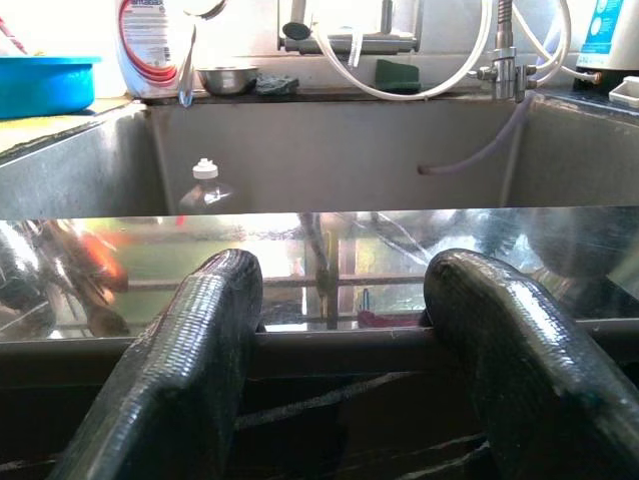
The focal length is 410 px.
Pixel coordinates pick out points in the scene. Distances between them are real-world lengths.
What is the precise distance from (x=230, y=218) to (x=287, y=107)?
42.2 centimetres

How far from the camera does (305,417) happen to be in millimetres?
107

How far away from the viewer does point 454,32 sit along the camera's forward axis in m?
0.565

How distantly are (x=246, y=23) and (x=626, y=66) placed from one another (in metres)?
0.482

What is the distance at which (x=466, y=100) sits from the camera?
1.814ft

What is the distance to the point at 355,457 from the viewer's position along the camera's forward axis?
0.112 metres

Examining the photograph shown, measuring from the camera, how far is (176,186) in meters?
0.594

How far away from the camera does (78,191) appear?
37.6cm

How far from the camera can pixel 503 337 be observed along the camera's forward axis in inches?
2.67

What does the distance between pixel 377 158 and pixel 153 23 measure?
1.120 feet

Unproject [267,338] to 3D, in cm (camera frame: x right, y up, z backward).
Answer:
(-1.3, -2.4, -9.8)

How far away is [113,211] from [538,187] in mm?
527

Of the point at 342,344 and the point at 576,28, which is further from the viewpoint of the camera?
the point at 576,28

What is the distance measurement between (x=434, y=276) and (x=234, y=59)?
560 millimetres

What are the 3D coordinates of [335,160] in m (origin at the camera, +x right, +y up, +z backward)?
(0.022, 0.115, -0.588)

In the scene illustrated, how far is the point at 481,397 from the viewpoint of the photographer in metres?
0.075

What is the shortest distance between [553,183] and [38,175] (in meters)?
0.549

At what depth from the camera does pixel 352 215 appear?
0.165 meters

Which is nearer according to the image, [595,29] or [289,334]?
[289,334]

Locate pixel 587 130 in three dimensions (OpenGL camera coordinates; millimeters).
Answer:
(297, 121, -441)

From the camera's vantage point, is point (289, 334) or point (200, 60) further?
point (200, 60)
